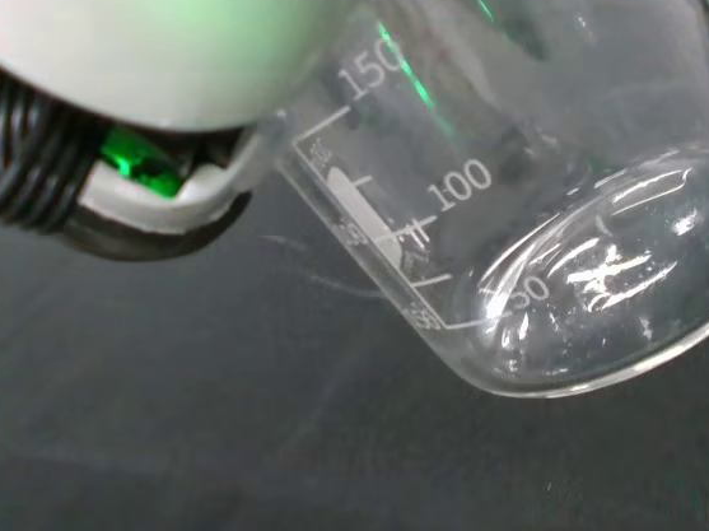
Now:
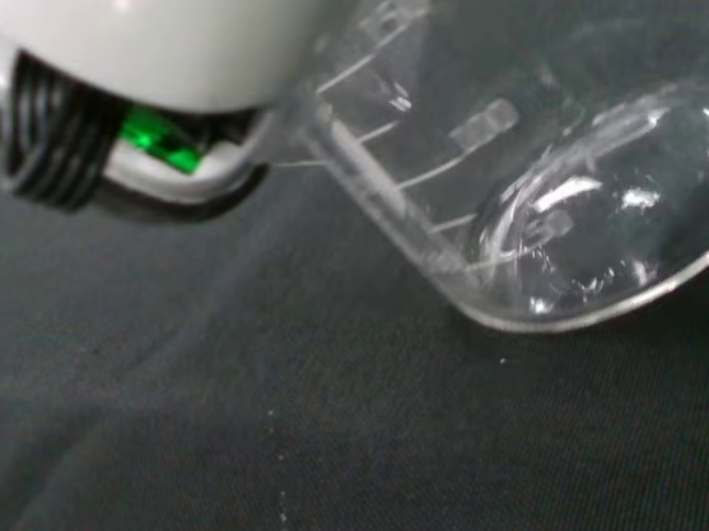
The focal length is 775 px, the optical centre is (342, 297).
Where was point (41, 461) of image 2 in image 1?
[198, 525]
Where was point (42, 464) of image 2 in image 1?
[199, 527]
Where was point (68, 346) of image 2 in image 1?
[198, 431]
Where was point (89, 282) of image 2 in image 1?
[205, 375]
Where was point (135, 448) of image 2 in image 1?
[277, 521]
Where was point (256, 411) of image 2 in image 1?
[371, 501]
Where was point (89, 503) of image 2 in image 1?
out of view
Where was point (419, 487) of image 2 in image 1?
out of view
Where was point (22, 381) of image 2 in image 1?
[163, 457]
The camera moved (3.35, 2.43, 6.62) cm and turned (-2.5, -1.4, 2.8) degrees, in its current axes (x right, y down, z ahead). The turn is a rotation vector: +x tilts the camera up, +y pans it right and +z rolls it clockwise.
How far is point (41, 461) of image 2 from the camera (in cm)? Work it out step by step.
Same point in image 1: (198, 525)
Lens distortion: small
Without the rotation = (198, 525) rotated by (2.5, 1.4, -2.8) degrees = (229, 494)
Disparity in x = 229 - 41 = 188 px
Pixels from centre = 229 - 342 = -113 px
Depth = (focal length * move right - pixels from centre * move ahead) / disparity = (775 * 3.35 - (-113) * 6.62) / 188 = (2596.25 - (-748.06)) / 188 = 3344.31 / 188 = 17.8 cm
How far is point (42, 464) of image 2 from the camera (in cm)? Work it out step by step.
Same point in image 1: (199, 527)
Lens distortion: small
Without the rotation = (199, 527) rotated by (2.5, 1.4, -2.8) degrees = (230, 496)
Disparity in x = 230 - 42 = 188 px
Pixels from centre = 230 - 342 = -112 px
Depth = (focal length * move right - pixels from centre * move ahead) / disparity = (775 * 3.35 - (-112) * 6.62) / 188 = (2596.25 - (-741.44)) / 188 = 3337.69 / 188 = 17.8 cm
